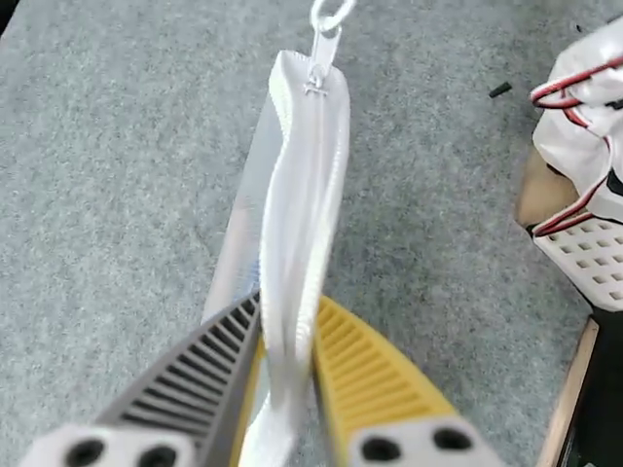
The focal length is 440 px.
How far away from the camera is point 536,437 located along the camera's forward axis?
9.63 inches

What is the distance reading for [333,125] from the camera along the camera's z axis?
13.8 cm

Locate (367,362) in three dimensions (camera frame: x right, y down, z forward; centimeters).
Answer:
(1.5, 3.1, 10.2)

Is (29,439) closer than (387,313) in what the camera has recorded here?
No

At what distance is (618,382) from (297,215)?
8.46 inches

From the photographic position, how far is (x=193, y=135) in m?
0.36

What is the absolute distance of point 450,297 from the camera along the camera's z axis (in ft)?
0.90

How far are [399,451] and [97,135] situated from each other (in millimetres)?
385

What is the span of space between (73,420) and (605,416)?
1.112 ft

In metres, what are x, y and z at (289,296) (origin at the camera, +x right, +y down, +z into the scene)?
(-0.003, 0.019, 0.123)

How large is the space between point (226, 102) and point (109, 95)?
116mm

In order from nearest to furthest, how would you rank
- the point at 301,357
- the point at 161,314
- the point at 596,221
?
the point at 301,357, the point at 596,221, the point at 161,314

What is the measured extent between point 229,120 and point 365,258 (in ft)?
0.52

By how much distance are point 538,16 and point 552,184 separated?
0.12 metres

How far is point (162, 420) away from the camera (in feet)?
0.27

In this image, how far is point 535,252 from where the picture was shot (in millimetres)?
268

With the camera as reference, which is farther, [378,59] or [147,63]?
[147,63]

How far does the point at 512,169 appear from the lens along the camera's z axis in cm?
28.4

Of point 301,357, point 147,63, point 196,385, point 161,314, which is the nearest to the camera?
point 196,385

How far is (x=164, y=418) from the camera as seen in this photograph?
0.08 metres

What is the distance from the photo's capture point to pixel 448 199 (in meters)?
0.29

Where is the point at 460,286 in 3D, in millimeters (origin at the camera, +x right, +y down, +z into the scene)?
(99, 36, 275)

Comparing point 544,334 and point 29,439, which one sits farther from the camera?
point 29,439
